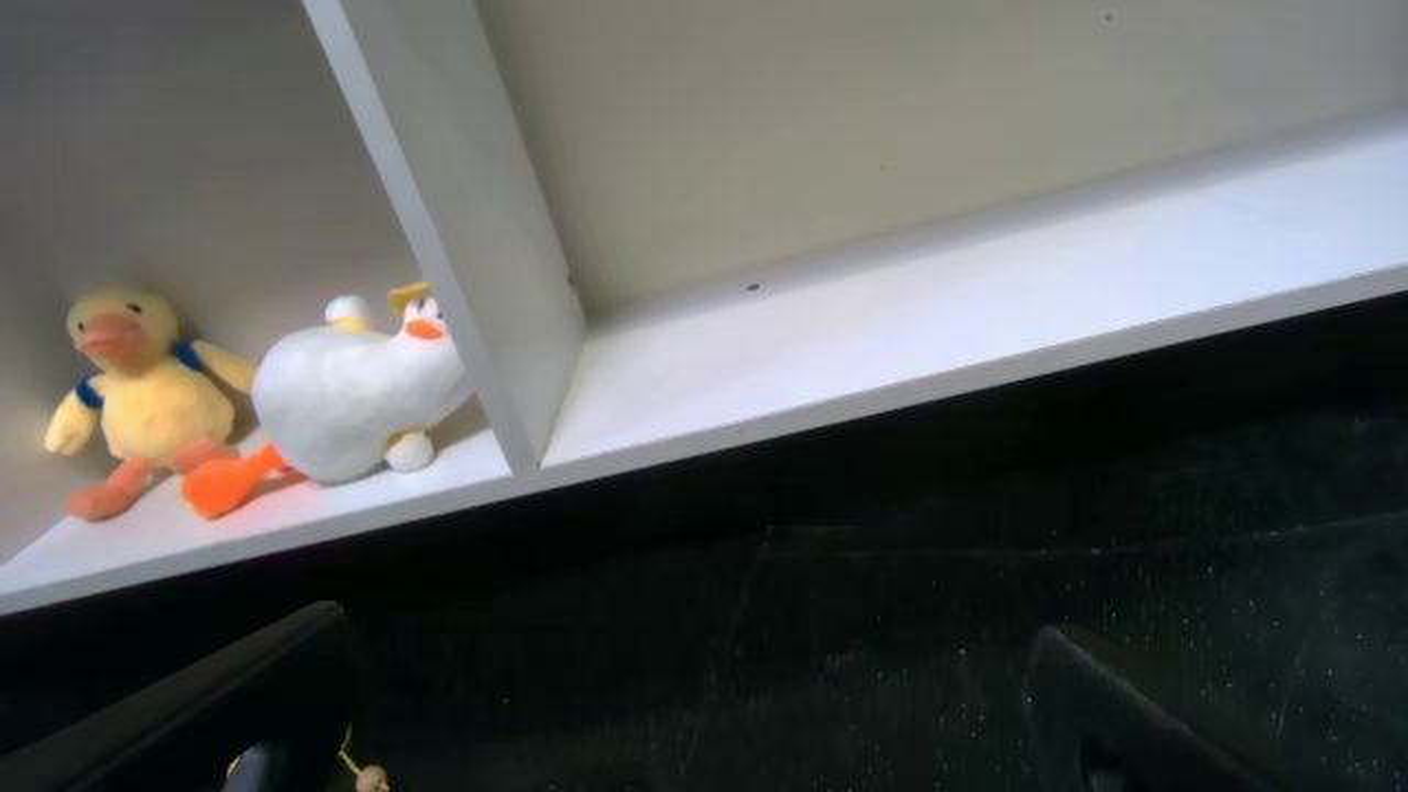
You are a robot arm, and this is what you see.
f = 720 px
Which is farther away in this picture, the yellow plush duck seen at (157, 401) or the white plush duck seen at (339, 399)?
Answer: yellow plush duck
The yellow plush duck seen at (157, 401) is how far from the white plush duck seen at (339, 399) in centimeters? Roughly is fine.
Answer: 17
